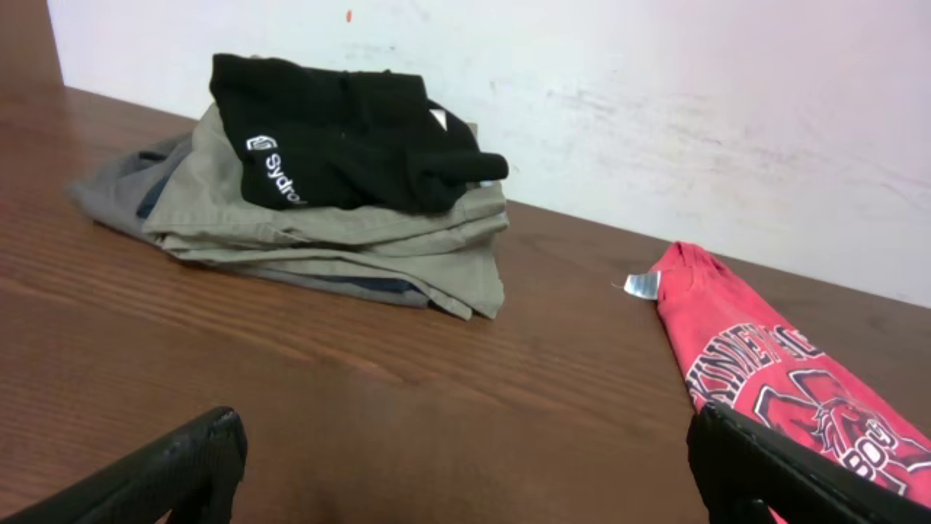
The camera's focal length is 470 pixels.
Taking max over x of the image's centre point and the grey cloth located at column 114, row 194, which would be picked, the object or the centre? the centre
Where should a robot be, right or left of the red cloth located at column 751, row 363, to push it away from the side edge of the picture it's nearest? right
